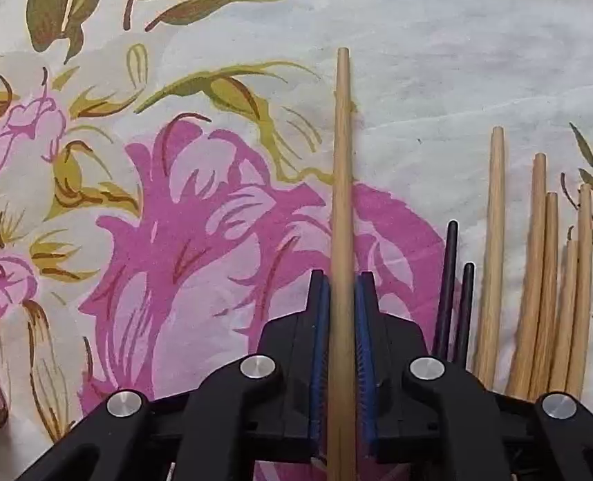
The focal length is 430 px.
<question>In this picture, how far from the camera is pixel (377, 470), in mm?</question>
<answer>Pixel (377, 470) sits about 116 mm away.</answer>
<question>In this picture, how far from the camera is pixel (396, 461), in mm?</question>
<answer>Pixel (396, 461) sits about 71 mm away.</answer>
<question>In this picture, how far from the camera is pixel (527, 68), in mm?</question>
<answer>Pixel (527, 68) sits about 147 mm away.</answer>
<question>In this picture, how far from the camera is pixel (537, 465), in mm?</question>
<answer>Pixel (537, 465) sits about 59 mm away.</answer>
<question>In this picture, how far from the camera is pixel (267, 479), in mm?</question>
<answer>Pixel (267, 479) sits about 117 mm away.</answer>
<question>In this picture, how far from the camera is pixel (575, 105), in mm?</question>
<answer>Pixel (575, 105) sits about 142 mm away.</answer>
